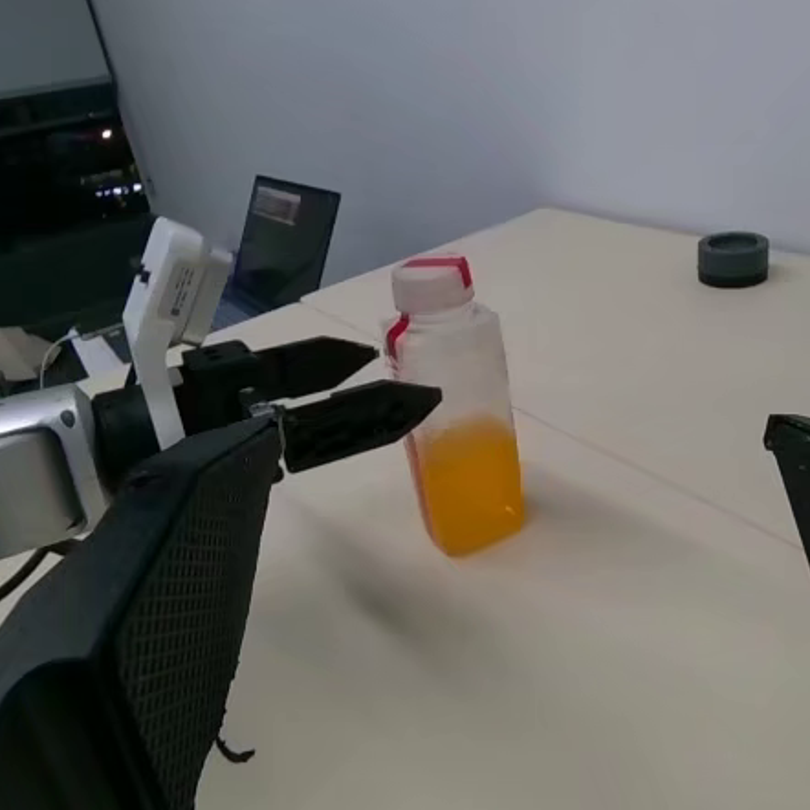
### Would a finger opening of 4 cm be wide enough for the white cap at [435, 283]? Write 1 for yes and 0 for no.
1

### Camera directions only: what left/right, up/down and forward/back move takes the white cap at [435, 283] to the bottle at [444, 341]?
0.4 cm to the right, then 2.7 cm down, then 0.4 cm forward

